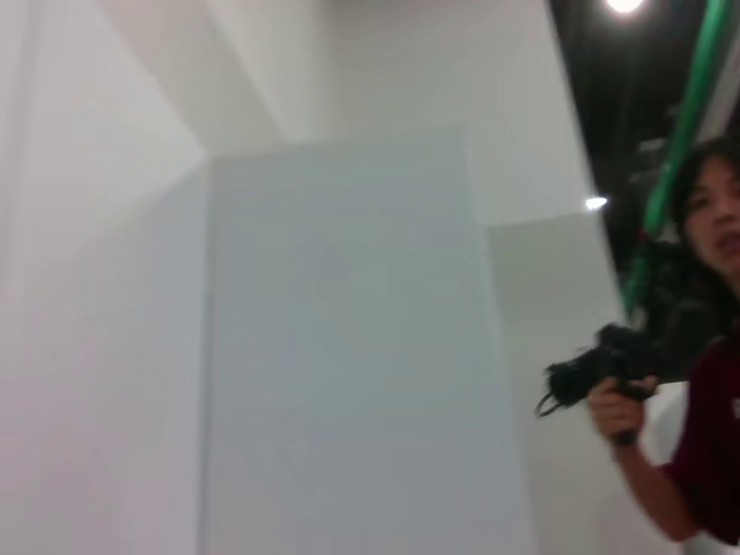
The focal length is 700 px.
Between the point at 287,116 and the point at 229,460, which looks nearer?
the point at 229,460

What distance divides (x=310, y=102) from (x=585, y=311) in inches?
39.78

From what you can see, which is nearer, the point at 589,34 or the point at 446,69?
the point at 446,69

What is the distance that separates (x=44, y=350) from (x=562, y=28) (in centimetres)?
470.4

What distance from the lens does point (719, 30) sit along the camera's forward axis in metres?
3.404

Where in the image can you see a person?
(694, 383)

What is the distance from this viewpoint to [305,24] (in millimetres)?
2227

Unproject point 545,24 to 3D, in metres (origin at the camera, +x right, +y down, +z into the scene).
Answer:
(0.647, -0.909, 2.518)

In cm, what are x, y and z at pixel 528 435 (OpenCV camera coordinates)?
(44.8, 41.6, 190.4)

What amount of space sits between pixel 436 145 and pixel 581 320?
1.120 m

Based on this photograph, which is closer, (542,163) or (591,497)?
(591,497)

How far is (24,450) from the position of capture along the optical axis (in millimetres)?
568

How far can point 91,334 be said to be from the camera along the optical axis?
0.691m

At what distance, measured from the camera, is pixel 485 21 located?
2.590m

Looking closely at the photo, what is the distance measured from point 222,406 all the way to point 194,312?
129 mm

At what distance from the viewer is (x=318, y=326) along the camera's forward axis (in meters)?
0.944

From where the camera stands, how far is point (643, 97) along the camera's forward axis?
507.5cm

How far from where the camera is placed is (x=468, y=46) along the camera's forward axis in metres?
2.553
